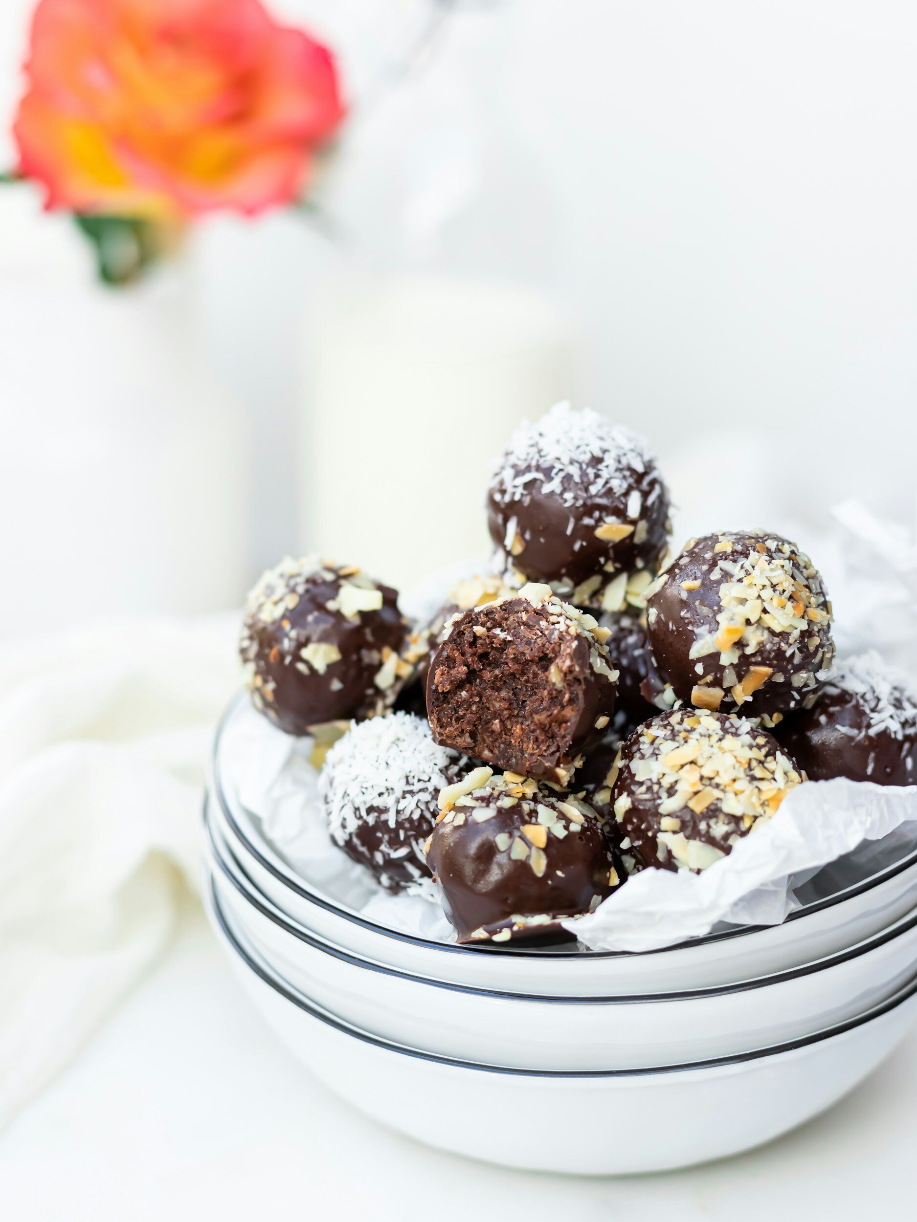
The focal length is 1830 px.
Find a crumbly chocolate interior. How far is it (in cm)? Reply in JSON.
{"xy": [511, 689], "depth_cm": 32.1}
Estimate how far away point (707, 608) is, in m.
0.32
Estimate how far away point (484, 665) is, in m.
0.32
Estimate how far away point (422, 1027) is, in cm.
31.1
